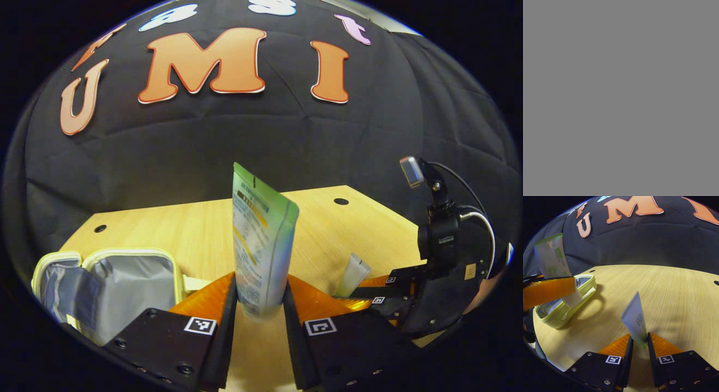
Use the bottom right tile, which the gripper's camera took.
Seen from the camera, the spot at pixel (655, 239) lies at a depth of 35 cm.
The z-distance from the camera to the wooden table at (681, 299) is 21 cm.
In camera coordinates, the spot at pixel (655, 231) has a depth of 31 cm.
